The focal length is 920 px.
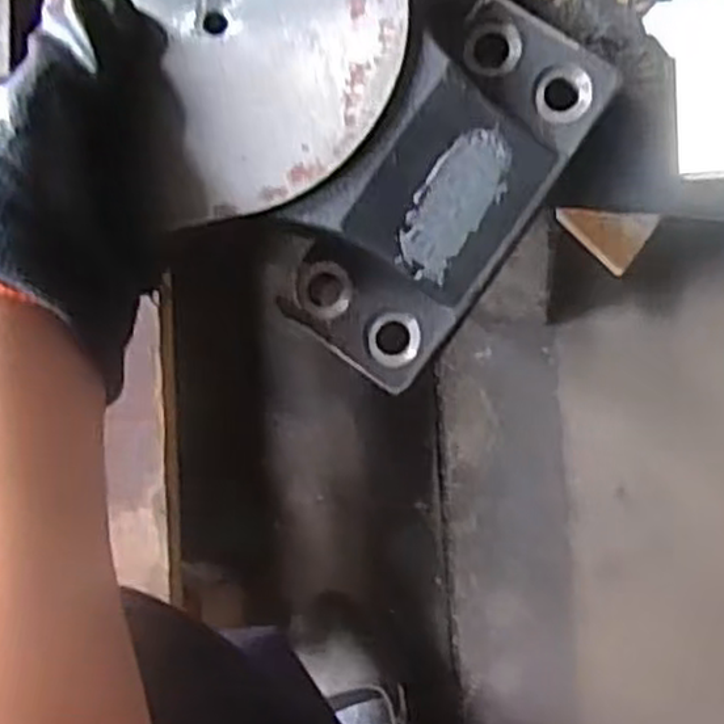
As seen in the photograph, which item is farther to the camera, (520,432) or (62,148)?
(520,432)

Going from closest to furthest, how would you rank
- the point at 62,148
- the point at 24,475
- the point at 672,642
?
1. the point at 24,475
2. the point at 62,148
3. the point at 672,642

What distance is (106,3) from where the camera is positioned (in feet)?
1.13

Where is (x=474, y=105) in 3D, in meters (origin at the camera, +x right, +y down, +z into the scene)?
(0.041, -0.090, 0.332)

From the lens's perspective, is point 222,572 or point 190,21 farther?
point 222,572

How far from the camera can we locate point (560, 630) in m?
0.66

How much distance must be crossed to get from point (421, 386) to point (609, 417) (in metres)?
0.14

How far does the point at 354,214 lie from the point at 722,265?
0.40m

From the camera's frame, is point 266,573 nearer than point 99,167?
No

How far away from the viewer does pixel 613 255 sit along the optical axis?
596 millimetres

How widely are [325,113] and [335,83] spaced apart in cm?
1.1

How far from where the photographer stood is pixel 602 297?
0.66 metres

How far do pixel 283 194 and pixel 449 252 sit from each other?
62 millimetres

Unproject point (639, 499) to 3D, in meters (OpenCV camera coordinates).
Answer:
(0.205, 0.101, 0.655)

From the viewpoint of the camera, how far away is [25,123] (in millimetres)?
318

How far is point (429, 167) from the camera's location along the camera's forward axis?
1.100 ft

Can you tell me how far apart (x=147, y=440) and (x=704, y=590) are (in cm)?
40.0

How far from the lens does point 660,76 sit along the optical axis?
35.3 centimetres

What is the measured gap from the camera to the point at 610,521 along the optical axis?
0.66m

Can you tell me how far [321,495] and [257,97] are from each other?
1.341 ft

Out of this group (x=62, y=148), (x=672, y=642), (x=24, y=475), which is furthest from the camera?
(x=672, y=642)

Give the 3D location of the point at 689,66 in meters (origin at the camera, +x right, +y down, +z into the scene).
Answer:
(0.124, -0.111, 0.346)

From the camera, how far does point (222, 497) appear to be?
69.4 centimetres
